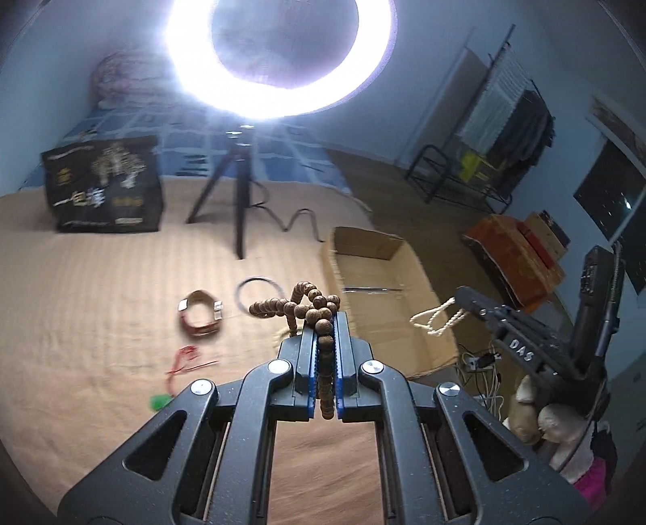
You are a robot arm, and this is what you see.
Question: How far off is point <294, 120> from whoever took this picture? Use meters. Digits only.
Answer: 1.02

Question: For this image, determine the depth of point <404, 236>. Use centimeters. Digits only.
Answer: 130

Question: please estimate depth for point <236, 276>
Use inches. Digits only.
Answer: 14

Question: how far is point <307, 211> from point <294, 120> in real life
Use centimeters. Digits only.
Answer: 72

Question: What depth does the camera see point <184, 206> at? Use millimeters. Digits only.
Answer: 413

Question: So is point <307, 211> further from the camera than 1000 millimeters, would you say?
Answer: No

